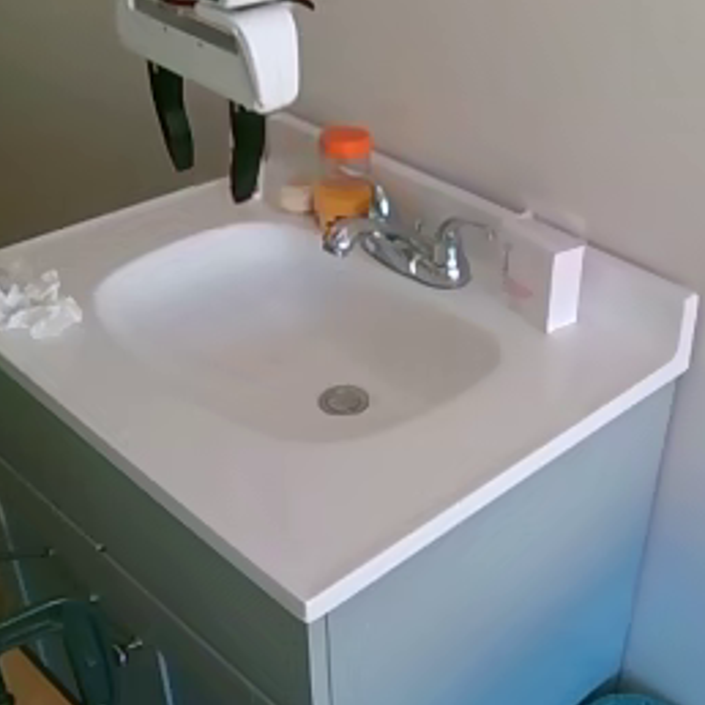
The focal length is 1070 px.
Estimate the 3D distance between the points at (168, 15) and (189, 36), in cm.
3.3
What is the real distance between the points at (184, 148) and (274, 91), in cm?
16.9
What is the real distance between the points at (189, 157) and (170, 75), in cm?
7.7
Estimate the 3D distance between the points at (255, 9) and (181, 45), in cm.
9.8
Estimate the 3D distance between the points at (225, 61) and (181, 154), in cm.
14.8
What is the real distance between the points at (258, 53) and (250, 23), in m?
0.021
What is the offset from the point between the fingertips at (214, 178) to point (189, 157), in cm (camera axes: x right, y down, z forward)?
-2.7, -2.4, 2.1
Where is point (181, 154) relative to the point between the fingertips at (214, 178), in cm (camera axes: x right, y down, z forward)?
-3.2, -2.5, 1.3
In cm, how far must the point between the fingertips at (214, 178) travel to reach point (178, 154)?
4.3
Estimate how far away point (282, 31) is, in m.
0.799
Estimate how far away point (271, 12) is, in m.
0.792
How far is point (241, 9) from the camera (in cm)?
78.0
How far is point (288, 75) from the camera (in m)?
0.815
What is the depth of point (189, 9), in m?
0.826
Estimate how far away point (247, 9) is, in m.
0.782
